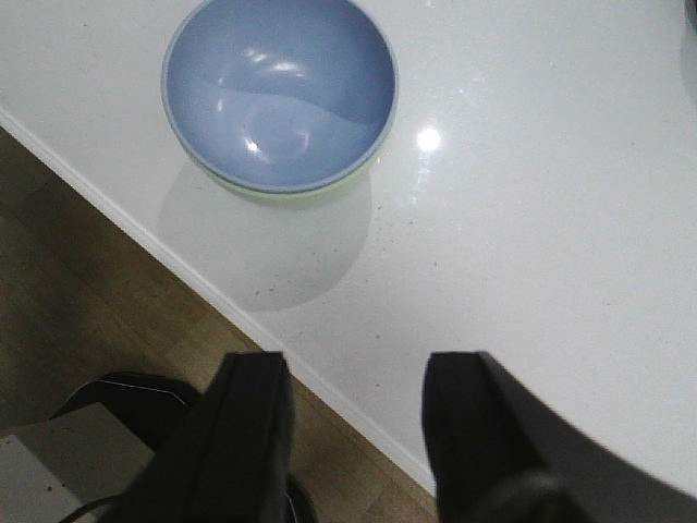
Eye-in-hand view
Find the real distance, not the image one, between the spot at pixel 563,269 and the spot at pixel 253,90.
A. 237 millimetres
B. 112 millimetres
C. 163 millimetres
A

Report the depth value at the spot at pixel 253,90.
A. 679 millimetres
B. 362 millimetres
B

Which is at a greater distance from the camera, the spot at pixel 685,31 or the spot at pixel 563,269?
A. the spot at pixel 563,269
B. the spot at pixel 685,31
B

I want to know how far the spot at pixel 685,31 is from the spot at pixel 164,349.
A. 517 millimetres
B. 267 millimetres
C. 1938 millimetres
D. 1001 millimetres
D

